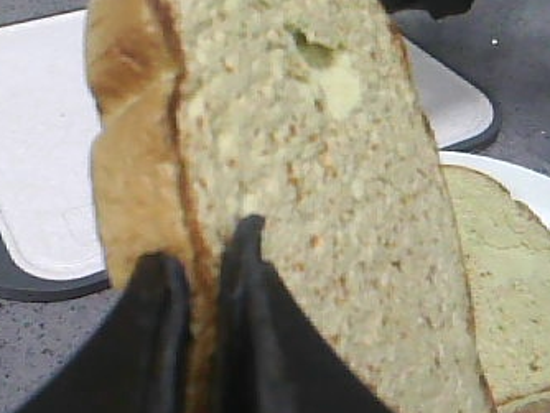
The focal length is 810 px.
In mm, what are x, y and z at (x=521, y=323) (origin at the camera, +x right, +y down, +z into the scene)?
(101, 47, 350)

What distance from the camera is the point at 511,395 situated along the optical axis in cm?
32.4

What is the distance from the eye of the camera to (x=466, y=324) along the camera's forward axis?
7.48 inches

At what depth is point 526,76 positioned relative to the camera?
0.541 m

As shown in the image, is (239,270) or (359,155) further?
(359,155)

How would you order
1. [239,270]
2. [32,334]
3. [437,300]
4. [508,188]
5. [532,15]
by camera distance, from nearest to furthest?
1. [239,270]
2. [437,300]
3. [32,334]
4. [508,188]
5. [532,15]

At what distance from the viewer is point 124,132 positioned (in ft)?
0.412

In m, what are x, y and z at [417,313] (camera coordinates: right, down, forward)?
(0.029, 0.022, 0.172)

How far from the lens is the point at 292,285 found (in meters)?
0.138

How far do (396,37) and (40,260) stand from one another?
0.239m

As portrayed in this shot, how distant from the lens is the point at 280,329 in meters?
0.097

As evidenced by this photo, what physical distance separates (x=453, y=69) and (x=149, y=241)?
440 millimetres

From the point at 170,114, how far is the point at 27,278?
268 millimetres

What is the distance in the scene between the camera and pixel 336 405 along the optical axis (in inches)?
3.22

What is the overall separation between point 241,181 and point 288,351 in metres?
0.045

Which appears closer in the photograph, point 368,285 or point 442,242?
point 368,285

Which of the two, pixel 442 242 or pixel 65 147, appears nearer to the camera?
pixel 442 242

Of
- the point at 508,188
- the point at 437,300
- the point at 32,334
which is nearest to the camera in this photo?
the point at 437,300

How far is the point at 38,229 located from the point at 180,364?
0.308 meters

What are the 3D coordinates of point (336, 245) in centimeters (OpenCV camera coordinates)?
(1.1, 0.7, 15.2)

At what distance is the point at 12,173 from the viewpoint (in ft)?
1.374

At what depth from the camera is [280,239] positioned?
138 millimetres
